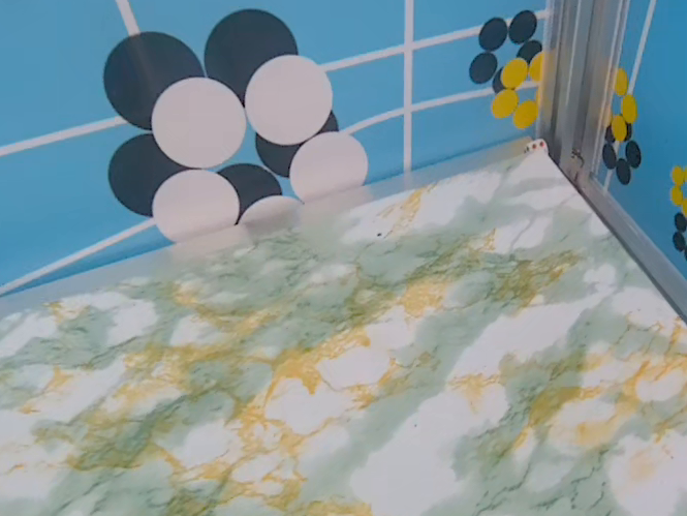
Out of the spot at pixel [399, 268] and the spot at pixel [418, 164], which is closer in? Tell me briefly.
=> The spot at pixel [399, 268] is closest.
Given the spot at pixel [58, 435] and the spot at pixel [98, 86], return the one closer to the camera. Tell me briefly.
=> The spot at pixel [58, 435].
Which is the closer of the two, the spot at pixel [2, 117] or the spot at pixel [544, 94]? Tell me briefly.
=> I'd say the spot at pixel [2, 117].
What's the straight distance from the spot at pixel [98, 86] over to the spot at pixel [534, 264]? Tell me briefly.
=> Looks like 263 mm.
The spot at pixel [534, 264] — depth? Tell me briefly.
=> It's roughly 399 mm from the lens.
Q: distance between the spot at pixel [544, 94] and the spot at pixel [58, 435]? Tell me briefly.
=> Best guess: 384 mm.
